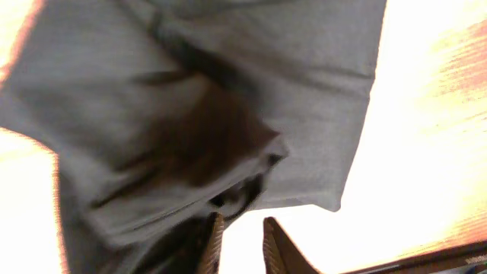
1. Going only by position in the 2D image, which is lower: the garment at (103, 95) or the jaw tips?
the jaw tips
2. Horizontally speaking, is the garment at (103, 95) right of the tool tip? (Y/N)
N
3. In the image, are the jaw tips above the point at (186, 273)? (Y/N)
Y
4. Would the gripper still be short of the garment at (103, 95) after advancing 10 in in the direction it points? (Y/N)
N
